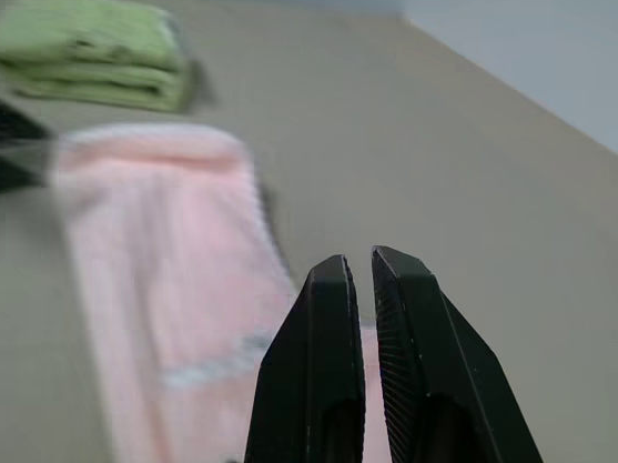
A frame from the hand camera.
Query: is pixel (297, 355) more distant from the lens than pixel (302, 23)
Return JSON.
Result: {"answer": false}
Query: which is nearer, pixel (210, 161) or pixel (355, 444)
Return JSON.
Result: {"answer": "pixel (355, 444)"}
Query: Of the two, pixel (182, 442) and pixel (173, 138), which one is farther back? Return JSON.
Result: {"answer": "pixel (173, 138)"}
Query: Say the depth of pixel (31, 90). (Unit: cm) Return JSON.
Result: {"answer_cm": 36.3}
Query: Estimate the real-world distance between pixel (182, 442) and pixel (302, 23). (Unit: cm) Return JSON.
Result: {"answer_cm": 74.5}
